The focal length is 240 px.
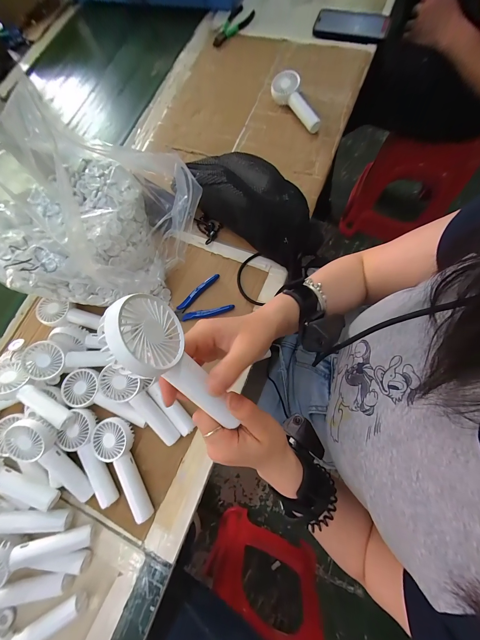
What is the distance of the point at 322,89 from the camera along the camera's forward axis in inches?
20.47

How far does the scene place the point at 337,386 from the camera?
279 mm

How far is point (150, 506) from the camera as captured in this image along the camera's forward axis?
0.340 metres

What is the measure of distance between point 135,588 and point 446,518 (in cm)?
39.4

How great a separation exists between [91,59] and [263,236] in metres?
0.955

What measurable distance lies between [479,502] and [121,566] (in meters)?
0.428

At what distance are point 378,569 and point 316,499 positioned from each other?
11.9 centimetres

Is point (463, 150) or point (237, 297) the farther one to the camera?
point (463, 150)

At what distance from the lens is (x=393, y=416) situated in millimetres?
216

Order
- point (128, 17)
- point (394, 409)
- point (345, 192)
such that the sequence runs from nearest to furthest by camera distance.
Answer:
point (394, 409), point (128, 17), point (345, 192)

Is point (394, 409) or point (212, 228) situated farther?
point (212, 228)

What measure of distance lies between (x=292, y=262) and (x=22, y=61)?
0.961 meters

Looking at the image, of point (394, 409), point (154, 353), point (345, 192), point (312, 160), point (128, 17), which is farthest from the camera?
point (345, 192)

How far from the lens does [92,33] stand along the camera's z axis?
0.725 m

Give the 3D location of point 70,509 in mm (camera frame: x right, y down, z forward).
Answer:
(-241, 270, 344)

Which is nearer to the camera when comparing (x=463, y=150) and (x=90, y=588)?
(x=90, y=588)

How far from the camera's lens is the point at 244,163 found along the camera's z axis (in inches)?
16.93

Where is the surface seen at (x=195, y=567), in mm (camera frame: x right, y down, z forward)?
(-167, 923, 904)

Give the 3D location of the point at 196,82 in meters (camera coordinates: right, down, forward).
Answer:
(-0.102, -0.559, 0.569)

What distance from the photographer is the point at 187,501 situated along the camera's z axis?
1.143 ft

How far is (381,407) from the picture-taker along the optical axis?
22.7 cm

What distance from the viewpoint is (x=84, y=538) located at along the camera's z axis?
33.1 cm

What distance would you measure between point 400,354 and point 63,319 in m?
0.489
